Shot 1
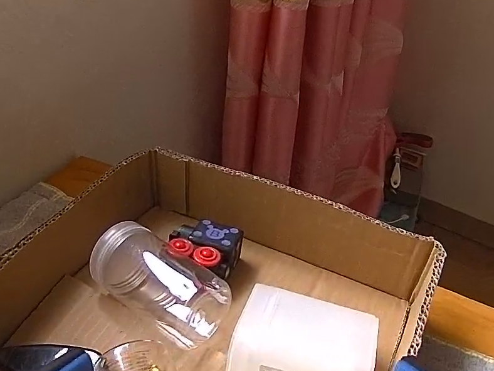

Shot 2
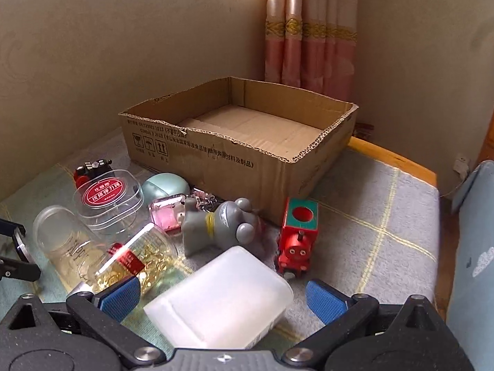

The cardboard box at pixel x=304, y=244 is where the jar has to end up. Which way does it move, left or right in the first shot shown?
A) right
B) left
A

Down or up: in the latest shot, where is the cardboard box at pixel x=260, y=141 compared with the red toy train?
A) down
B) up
B

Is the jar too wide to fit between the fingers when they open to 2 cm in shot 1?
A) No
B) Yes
B

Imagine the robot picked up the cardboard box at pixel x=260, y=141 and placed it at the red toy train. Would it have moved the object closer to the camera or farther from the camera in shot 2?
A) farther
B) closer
B

